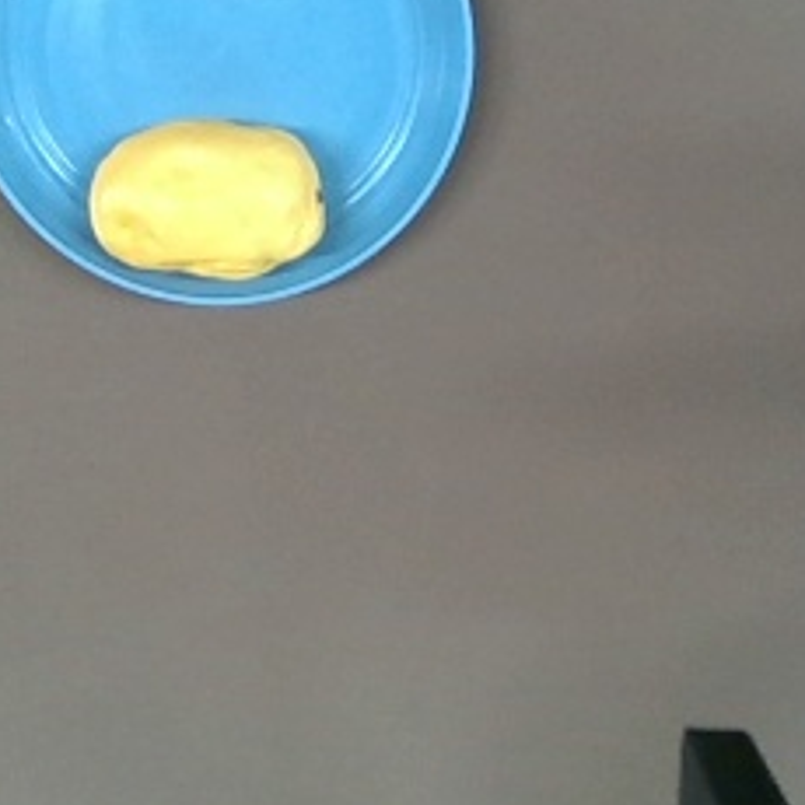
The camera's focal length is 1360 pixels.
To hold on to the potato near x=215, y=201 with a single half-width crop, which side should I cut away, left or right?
right
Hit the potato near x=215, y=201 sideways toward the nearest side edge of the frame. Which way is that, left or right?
left
